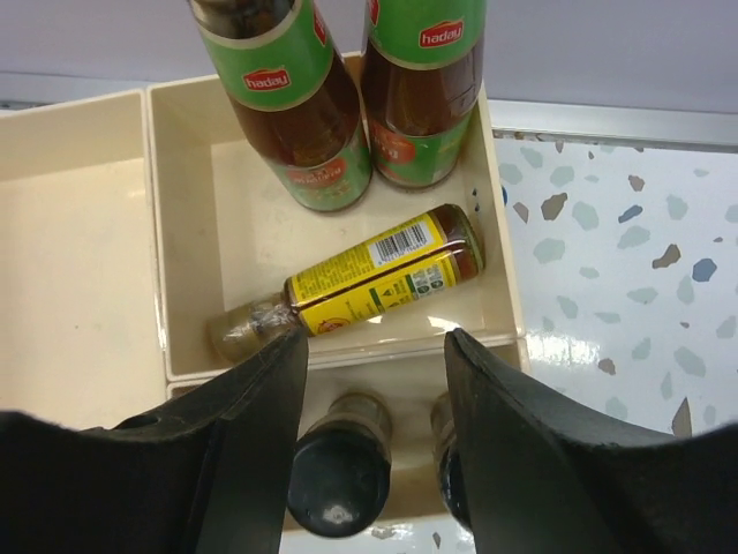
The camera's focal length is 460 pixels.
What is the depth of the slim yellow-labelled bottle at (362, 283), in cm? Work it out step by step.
True span ≈ 15.2 cm
Opposite edges: (217, 350), (474, 233)
Apparent span = √((474 - 217)² + (350 - 233)²) = 282 px
Distance from the camera = focal length × true span / apparent span = 460 × 15.2 / 282 = 24.8 cm
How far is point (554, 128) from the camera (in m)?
0.287
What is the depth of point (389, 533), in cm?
26.7
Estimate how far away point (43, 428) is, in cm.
3.9
